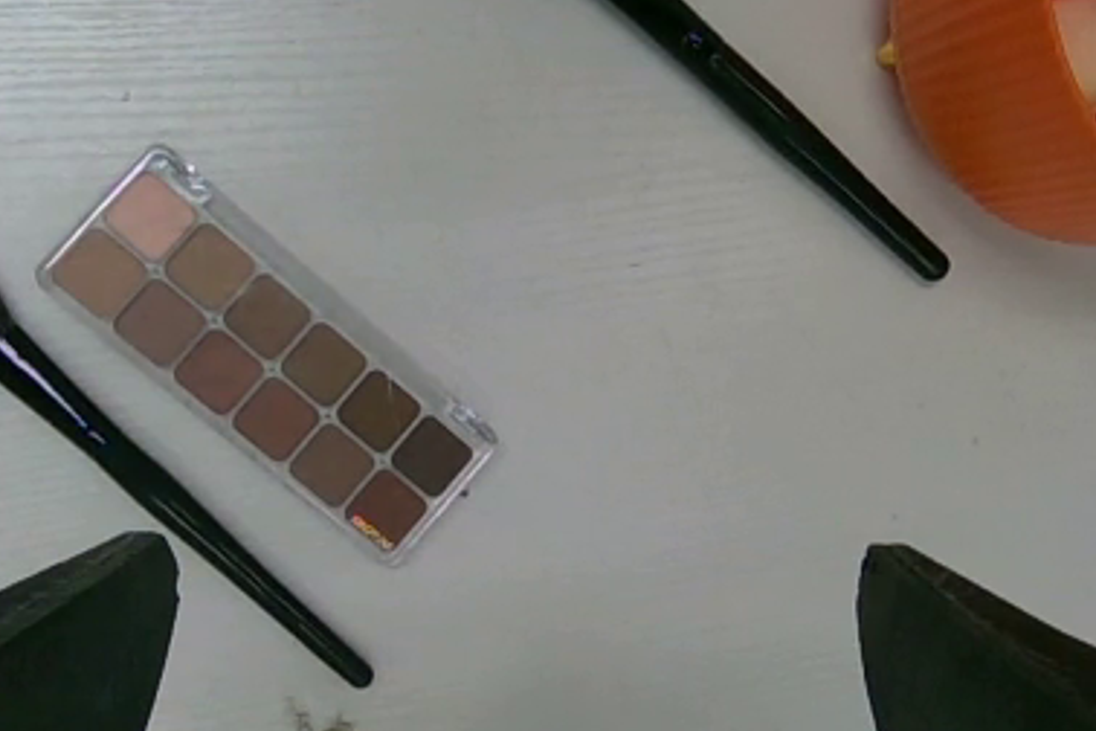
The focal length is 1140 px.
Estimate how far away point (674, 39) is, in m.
0.341
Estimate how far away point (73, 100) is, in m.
0.310
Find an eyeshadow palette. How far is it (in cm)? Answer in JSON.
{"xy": [166, 268], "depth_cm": 31.6}
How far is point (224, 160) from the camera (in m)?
0.321
